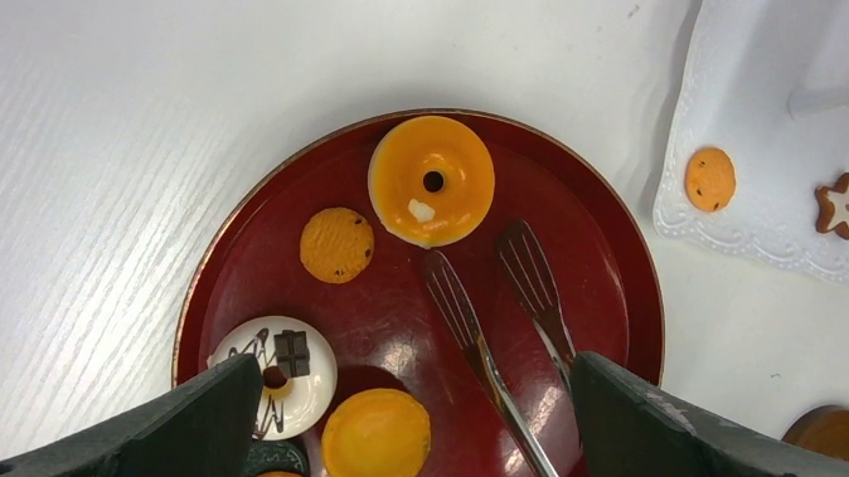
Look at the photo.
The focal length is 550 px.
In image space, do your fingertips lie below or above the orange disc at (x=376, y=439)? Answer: above
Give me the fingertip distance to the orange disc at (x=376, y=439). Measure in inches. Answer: 6.7 in
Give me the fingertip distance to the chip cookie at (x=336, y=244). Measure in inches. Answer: 6.6 in
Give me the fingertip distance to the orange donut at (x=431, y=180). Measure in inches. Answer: 6.5 in
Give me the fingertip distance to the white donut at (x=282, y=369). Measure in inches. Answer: 5.9 in
